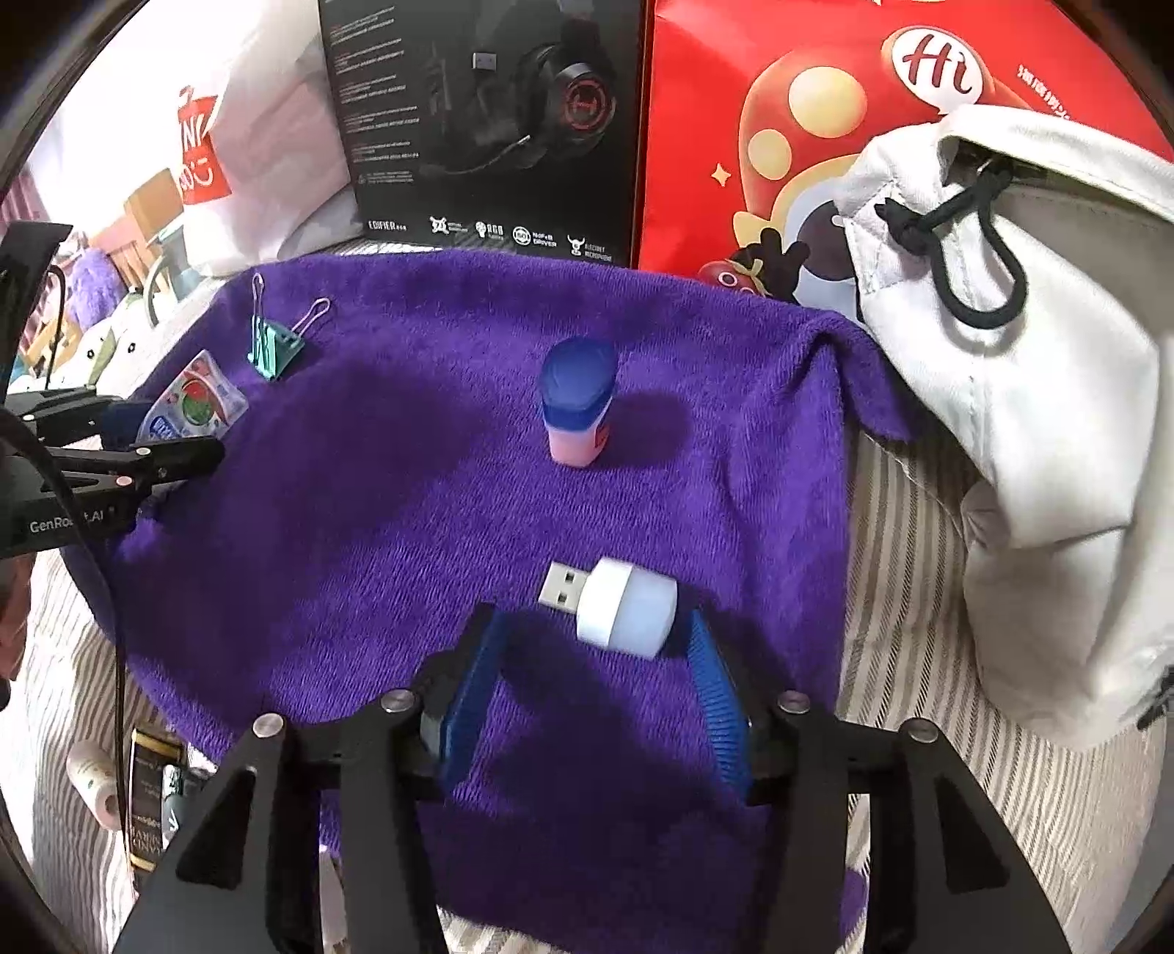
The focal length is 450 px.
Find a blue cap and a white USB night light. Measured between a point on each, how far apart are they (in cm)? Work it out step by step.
Blue cap: at (576, 411), depth ≈ 12.6 cm
White USB night light: at (624, 605), depth ≈ 10.7 cm
Offset across the image ≈ 5.2 cm
Depth offset = 12.6 - 10.7 = 1.9 cm
Distance = √(offset across the image² + depth offset²) = √(5.2² + 1.9²) = 5.5 cm
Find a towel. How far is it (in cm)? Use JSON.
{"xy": [410, 515], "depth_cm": 14.3}
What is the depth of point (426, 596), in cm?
12.9
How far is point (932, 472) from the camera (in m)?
0.161
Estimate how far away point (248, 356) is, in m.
0.189
